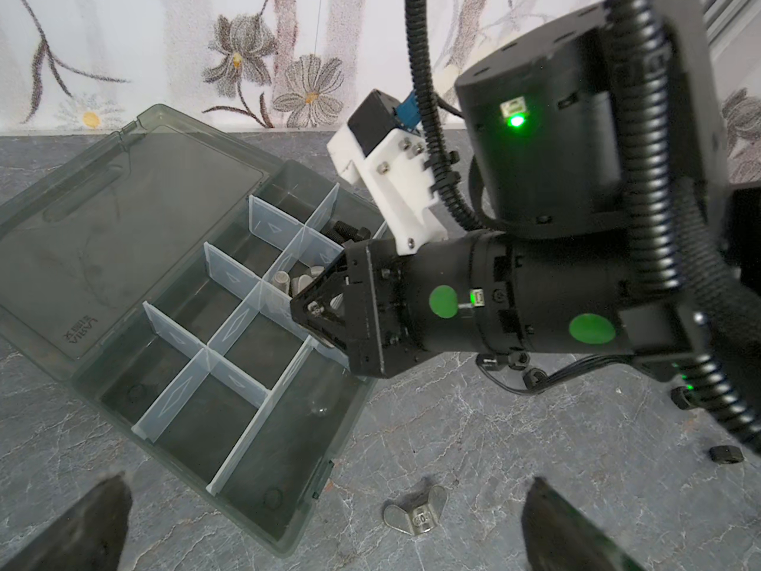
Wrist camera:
- gripper lateral delta to the wing nut: 7.3 cm right.
- the wing nut depth value: 31.6 cm.
